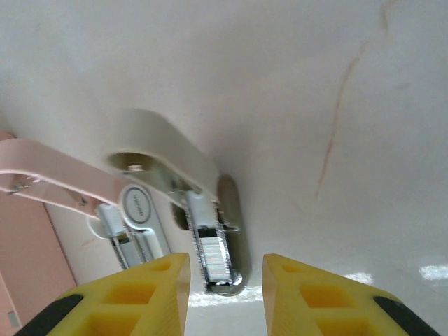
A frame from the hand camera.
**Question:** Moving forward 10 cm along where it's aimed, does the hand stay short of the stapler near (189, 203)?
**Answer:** No

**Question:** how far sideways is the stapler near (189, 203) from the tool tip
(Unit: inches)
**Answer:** Left 0.7 in

